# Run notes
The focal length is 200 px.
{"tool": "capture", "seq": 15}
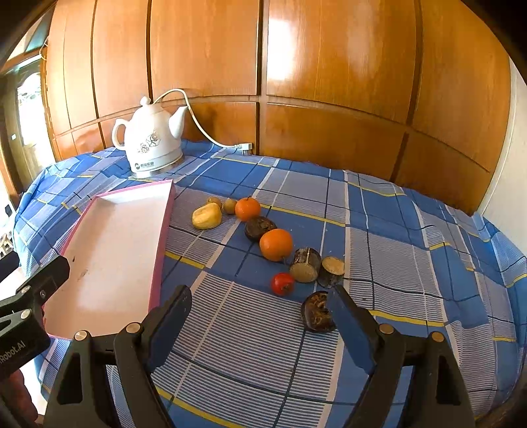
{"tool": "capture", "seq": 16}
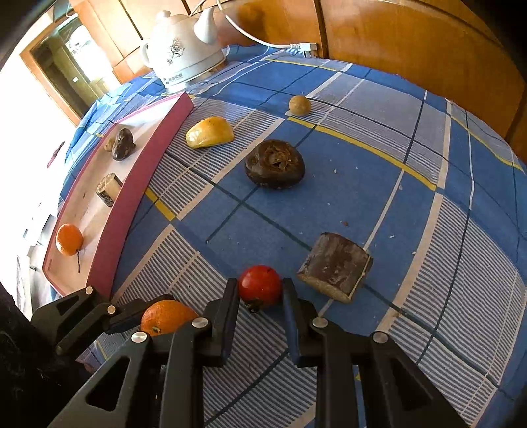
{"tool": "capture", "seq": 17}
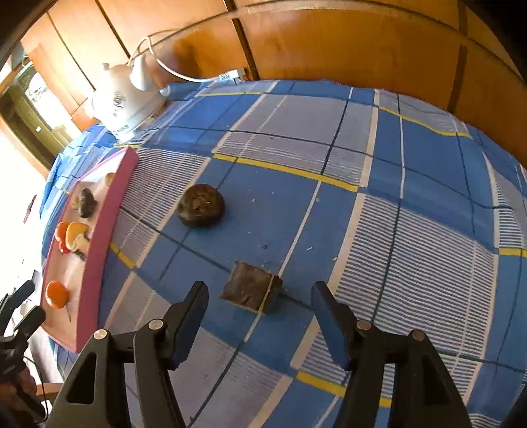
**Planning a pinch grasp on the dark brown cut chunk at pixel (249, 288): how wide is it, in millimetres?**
34

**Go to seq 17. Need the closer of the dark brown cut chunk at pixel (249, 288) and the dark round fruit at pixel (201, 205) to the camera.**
dark brown cut chunk

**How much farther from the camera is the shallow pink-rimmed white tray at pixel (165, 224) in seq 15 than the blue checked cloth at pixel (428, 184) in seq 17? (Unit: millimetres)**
125

